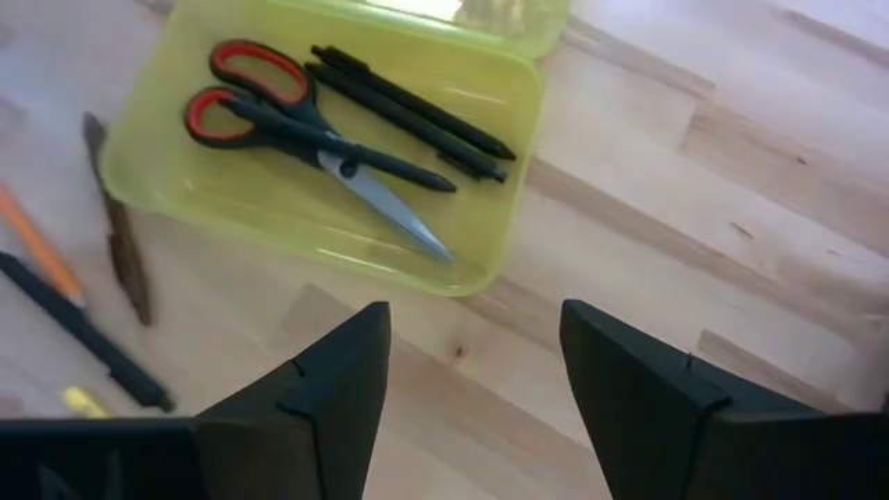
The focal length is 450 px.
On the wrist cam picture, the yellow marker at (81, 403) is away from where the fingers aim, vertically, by 10.5 centimetres down.
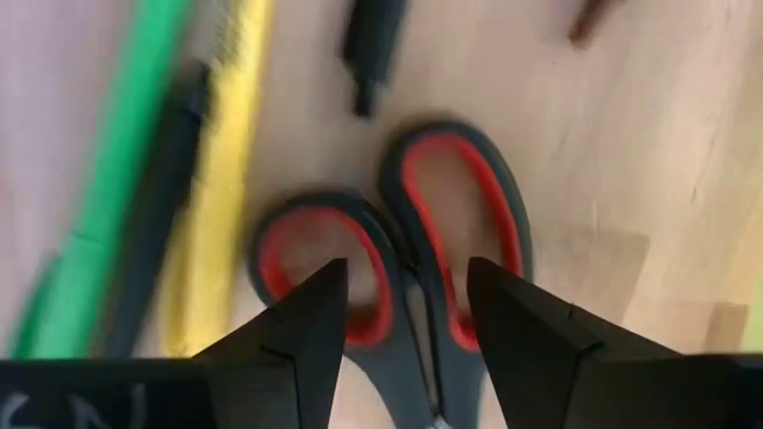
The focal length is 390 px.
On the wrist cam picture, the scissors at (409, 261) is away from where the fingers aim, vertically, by 0.5 centimetres up.
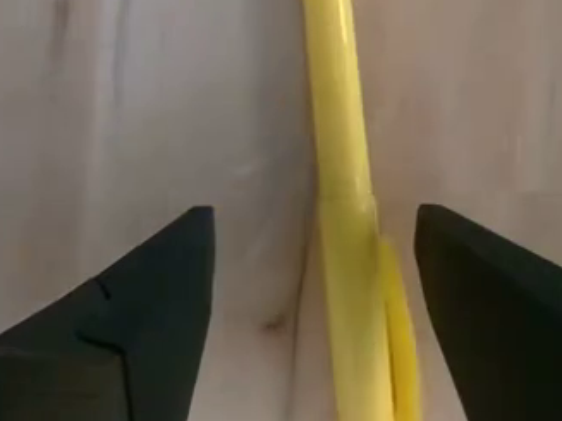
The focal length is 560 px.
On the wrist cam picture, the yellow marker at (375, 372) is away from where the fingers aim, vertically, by 2.3 centimetres down.
